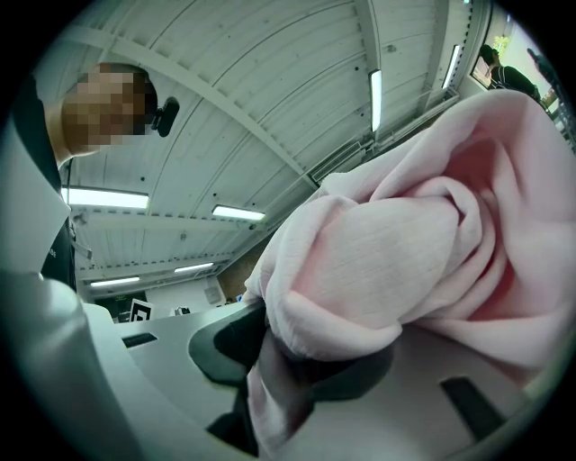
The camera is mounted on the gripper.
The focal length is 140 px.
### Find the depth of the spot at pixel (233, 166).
2.1 metres

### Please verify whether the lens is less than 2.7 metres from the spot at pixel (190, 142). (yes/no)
Yes

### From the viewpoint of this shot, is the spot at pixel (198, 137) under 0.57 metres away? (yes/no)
No

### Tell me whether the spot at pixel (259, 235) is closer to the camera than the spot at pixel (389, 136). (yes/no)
No

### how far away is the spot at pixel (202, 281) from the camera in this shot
5.3 metres

